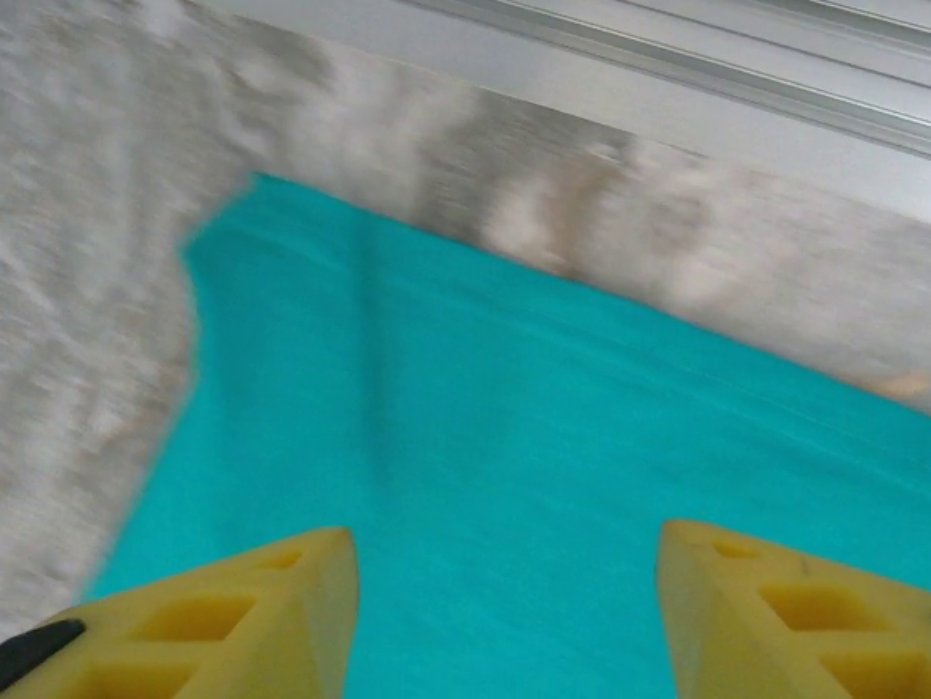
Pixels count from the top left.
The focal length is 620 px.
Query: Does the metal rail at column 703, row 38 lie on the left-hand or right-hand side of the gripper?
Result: right
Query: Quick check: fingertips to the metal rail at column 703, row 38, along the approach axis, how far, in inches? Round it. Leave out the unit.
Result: 5
